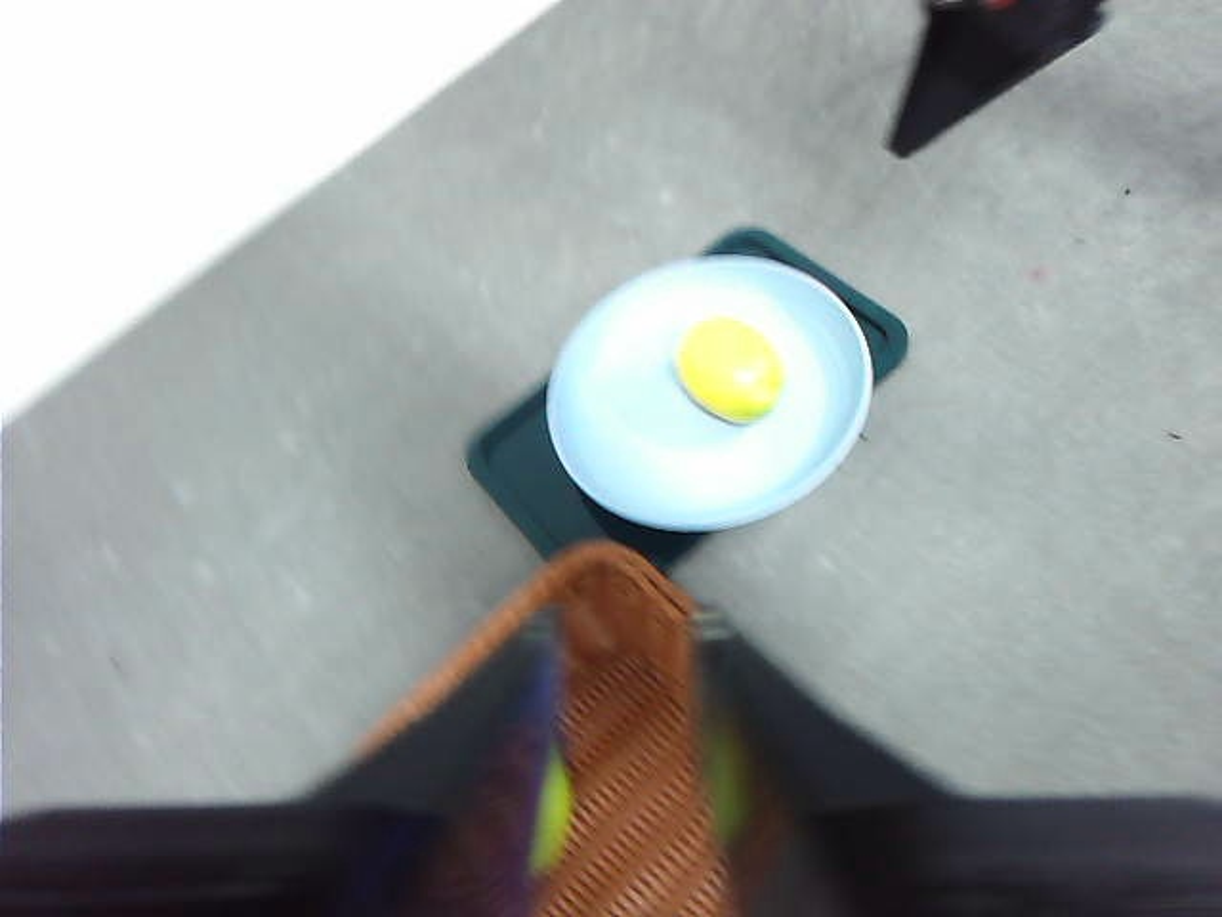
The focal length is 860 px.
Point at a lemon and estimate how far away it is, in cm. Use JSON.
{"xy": [732, 373], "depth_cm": 51.7}
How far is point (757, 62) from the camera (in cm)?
72.8
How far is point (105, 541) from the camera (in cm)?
62.1
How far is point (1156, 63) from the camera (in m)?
0.631
